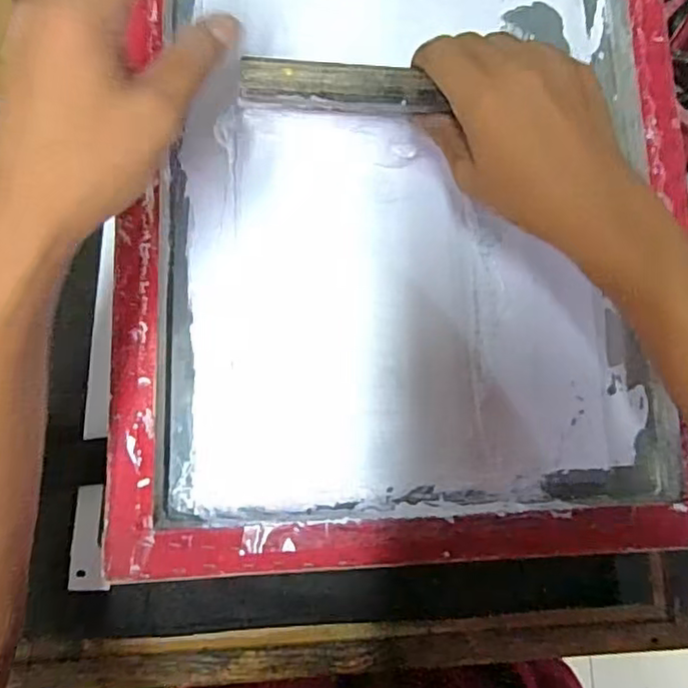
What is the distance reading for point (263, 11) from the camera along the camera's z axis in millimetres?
443

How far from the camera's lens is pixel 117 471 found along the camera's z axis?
1.262ft

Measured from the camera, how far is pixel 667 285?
0.284 metres

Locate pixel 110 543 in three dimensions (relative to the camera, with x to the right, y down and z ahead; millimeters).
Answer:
(-142, 121, 377)

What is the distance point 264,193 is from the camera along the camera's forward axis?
0.438 metres

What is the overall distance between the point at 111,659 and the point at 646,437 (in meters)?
0.397

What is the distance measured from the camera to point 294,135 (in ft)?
1.428

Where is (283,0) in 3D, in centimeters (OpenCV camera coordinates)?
(-4.6, -26.6, 44.8)

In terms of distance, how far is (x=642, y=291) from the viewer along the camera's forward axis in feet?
0.957

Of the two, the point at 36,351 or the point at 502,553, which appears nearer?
the point at 36,351

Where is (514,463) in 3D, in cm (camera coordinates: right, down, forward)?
(12.1, 8.3, 42.7)

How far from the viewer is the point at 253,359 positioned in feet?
1.393

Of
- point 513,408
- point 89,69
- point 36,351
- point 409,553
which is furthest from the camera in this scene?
point 513,408

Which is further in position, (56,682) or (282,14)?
(282,14)

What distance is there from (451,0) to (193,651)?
518 mm

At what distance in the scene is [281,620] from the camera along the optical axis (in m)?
0.422

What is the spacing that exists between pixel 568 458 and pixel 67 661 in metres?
0.361

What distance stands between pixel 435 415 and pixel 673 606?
217 mm

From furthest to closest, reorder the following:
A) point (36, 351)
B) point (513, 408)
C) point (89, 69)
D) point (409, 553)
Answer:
point (513, 408) → point (409, 553) → point (36, 351) → point (89, 69)

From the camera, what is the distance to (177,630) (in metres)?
0.415

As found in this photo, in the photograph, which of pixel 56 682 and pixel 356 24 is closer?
pixel 56 682

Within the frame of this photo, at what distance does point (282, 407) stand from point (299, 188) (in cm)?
16.0

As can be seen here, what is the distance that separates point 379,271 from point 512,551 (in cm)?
21.0
